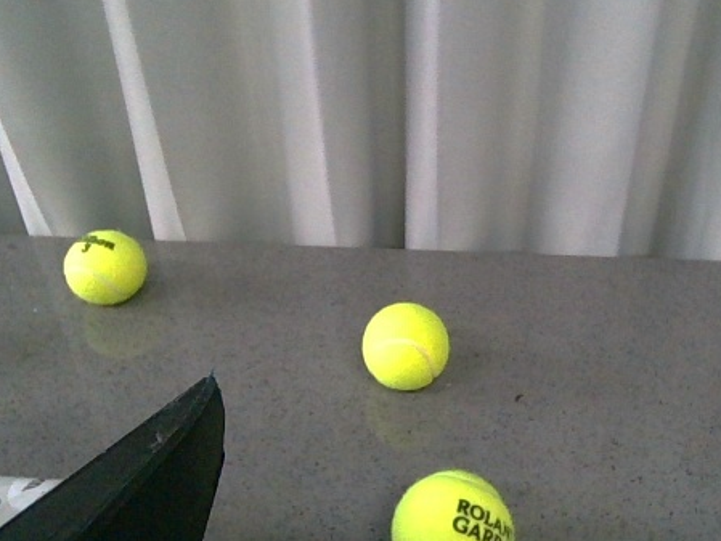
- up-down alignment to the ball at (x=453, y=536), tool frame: 22.0 centimeters down
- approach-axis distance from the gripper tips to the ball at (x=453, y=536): 13.6 centimeters
